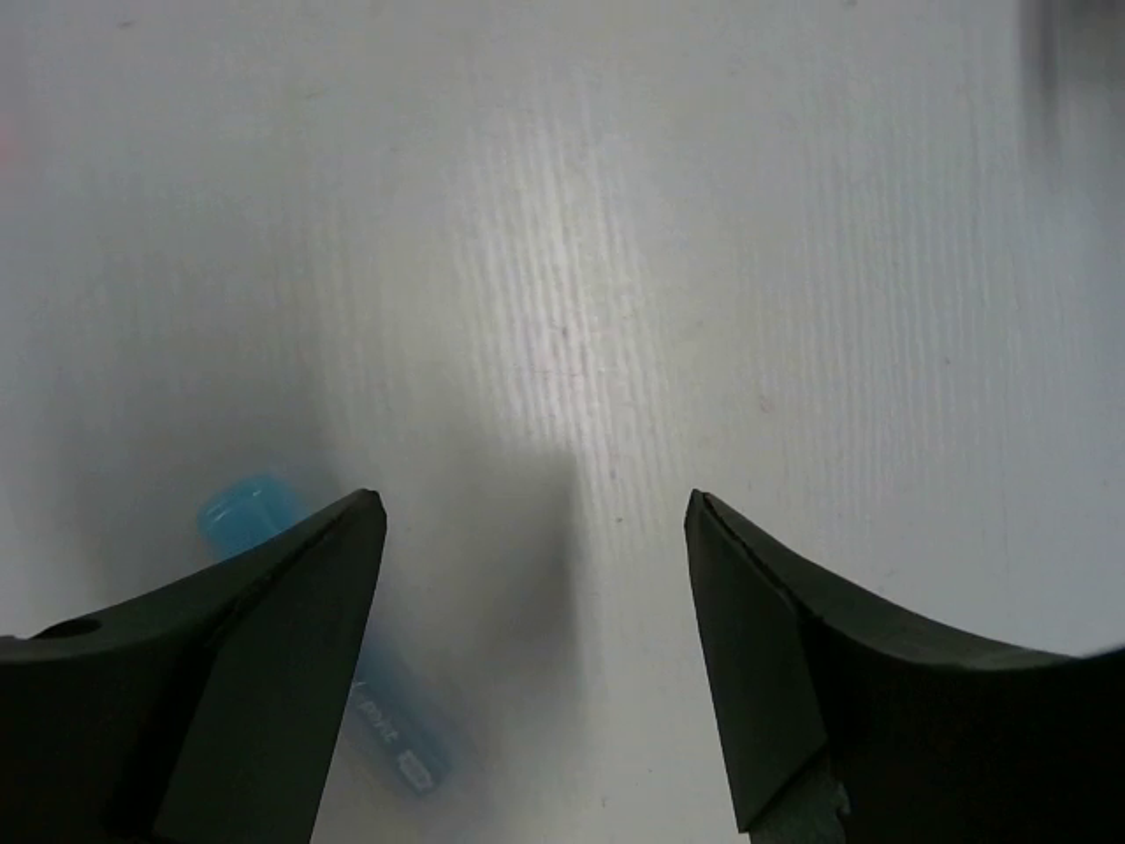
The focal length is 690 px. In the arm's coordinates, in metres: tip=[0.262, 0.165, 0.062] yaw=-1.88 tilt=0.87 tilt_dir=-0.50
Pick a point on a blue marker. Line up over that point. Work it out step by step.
Blue marker: pixel (259, 509)
Where the gripper would land: (502, 482)
Gap right in the image ~ -0.066 m
Gap up in the image ~ -0.005 m
Image right, in the arm's axes = (cos(yaw), sin(yaw)) = (cos(-1.88), sin(-1.88)) = (-0.304, -0.953)
Image up, in the arm's axes = (-sin(yaw), cos(yaw)) = (0.953, -0.304)
Move = gap right * image right + gap up * image up = -0.066 * (-0.304, -0.953) + (-0.005) * (0.953, -0.304) = (0.015, 0.064) m
New position = tip + move = (0.262, 0.165) + (0.015, 0.064) = (0.277, 0.229) m
Distance to move = sqrt(0.015**2 + 0.064**2) = 0.066 m
Lined up before the move (within 0.02 m)? 0.066 >= 0.02, so no
